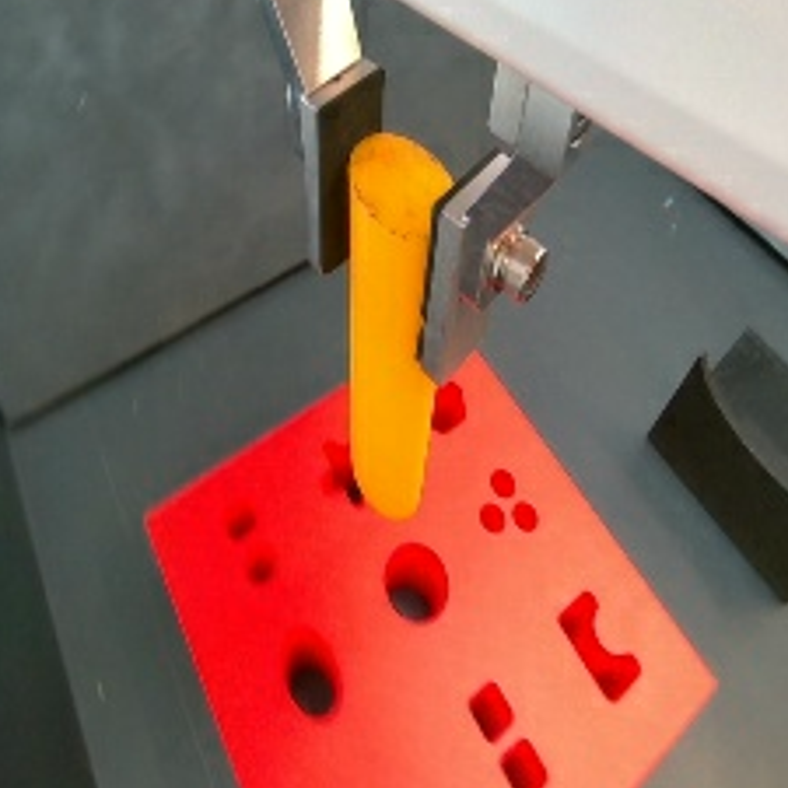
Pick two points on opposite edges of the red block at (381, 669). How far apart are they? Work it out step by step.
True span: about 23.0 cm
Edge pixels: (234, 768), (601, 523)
Span in pixels = sqrt((601 - 234)^2 + (768 - 523)^2) = 441 px
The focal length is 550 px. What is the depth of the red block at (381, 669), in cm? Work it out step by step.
Depth = focal length * true span / span in pixels = 550 * 23.0 / 441 = 28.7 cm
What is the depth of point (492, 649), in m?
0.29
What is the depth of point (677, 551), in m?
0.38
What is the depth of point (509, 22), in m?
0.07
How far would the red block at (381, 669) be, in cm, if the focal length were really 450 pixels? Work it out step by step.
Depth = focal length * true span / span in pixels = 450 * 23.0 / 441 = 23.5 cm
